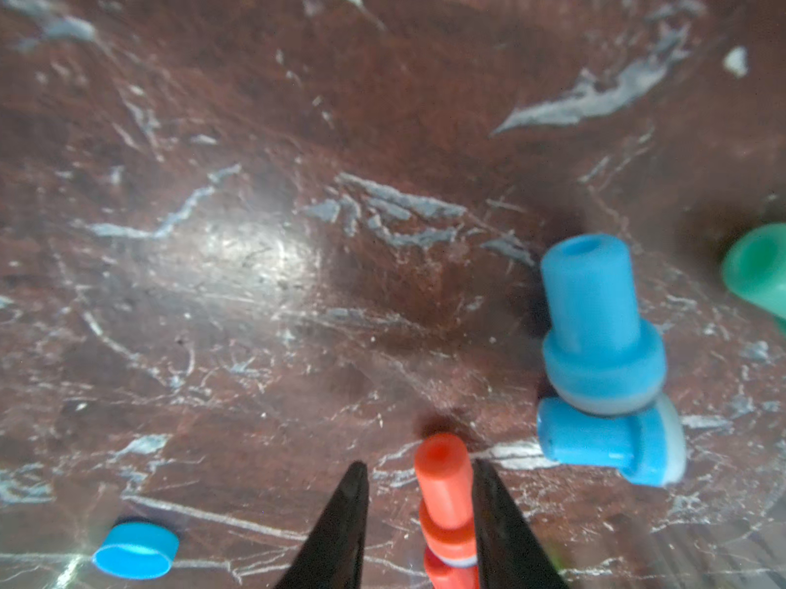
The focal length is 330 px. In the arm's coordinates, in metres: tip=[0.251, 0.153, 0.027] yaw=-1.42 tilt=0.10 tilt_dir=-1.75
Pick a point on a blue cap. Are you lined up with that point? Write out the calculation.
Blue cap: at (137, 553)
Spot straight below the gripper: (418, 448)
Error right in the image ≈ -0.110 m
Error up in the image ≈ -0.057 m
Image right, in the arm's axes = (cos(yaw), sin(yaw)) = (cos(-1.42), sin(-1.42)) = (0.150, -0.989)
Image up, in the arm's axes = (-sin(yaw), cos(yaw)) = (0.989, 0.150)
Move = error right * image right + error up * image up = -0.110 * (0.150, -0.989) + (-0.057) * (0.989, 0.150) = (-0.073, 0.100) m
Goal = tip + move = (0.251, 0.153) + (-0.073, 0.100) = (0.178, 0.253) m
Length of the move = sqrt((-0.073)^2 + 0.100^2) = 0.124 m
Lined up (within 0.02 m)? 0.124 >= 0.02, so no
